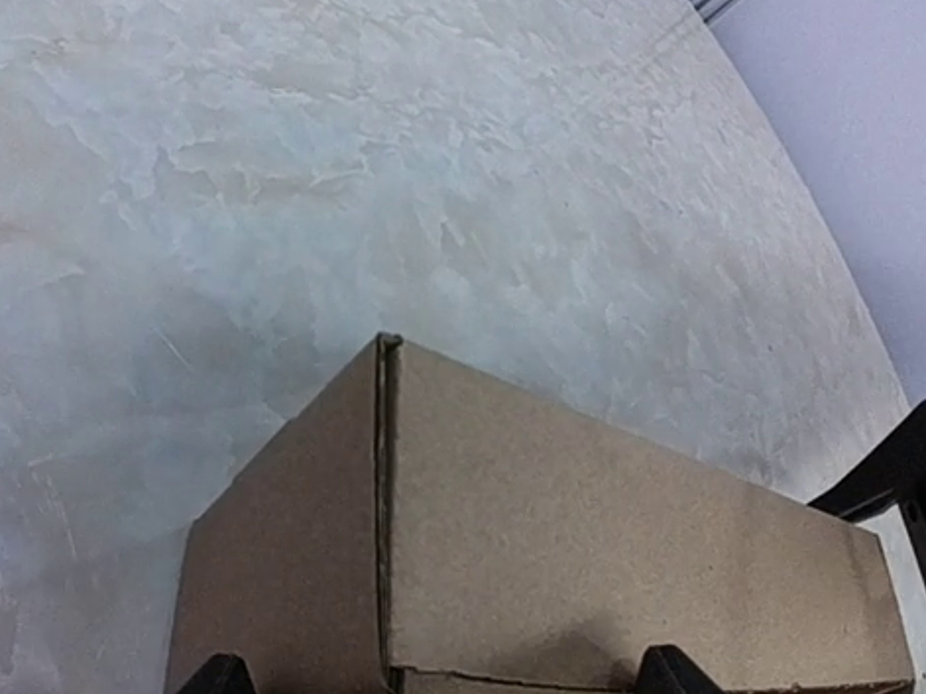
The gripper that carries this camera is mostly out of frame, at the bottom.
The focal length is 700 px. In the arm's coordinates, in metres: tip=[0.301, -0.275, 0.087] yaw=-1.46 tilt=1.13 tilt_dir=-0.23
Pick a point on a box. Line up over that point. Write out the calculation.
Box: at (443, 571)
Going straight down, the gripper lands at: (443, 684)
Gap right in the image ≈ -0.009 m
Gap up in the image ≈ 0.014 m
Image right, in the arm's axes = (cos(yaw), sin(yaw)) = (cos(-1.46), sin(-1.46)) = (0.111, -0.994)
Image up, in the arm's axes = (-sin(yaw), cos(yaw)) = (0.994, 0.111)
Move = gap right × image right + gap up × image up = -0.009 × (0.111, -0.994) + 0.014 × (0.994, 0.111) = (0.013, 0.010) m
New position = tip + move = (0.301, -0.275) + (0.013, 0.010) = (0.314, -0.265) m
Length of the move = √(0.013² + 0.010²) = 0.016 m
Already lined up (within 0.02 m)? 0.016 < 0.02, so yes
